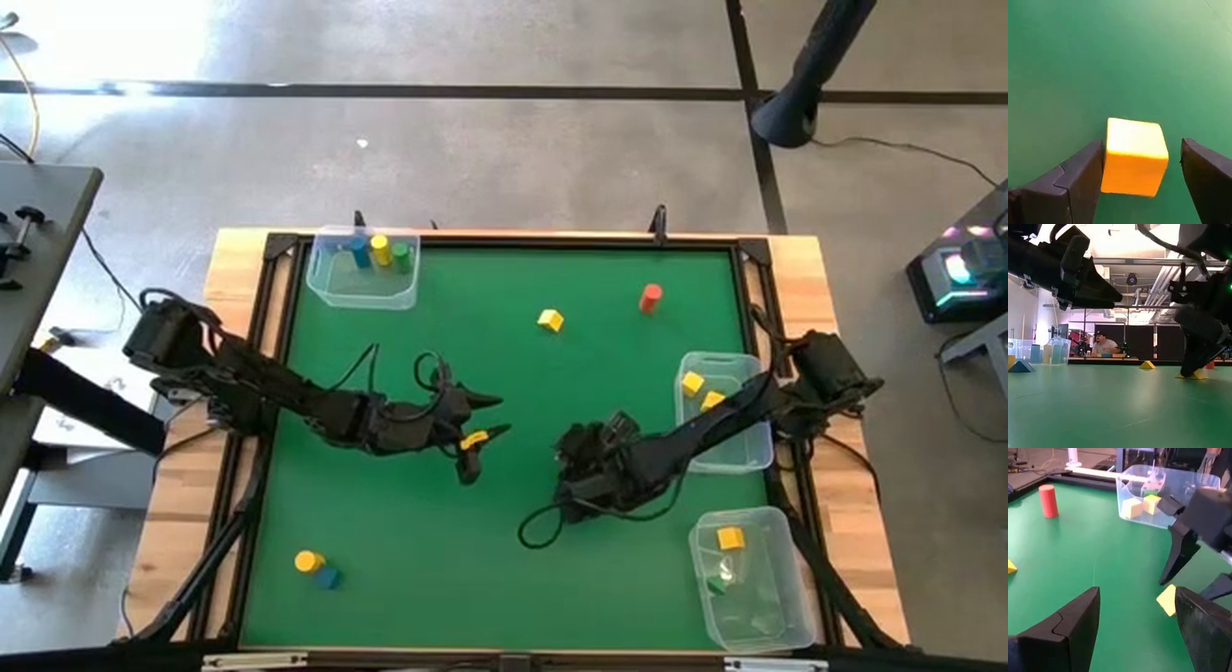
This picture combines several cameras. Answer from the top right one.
- In the real world, how wide is the yellow cube at (1134, 155), in inches? Just the number.
= 1.1
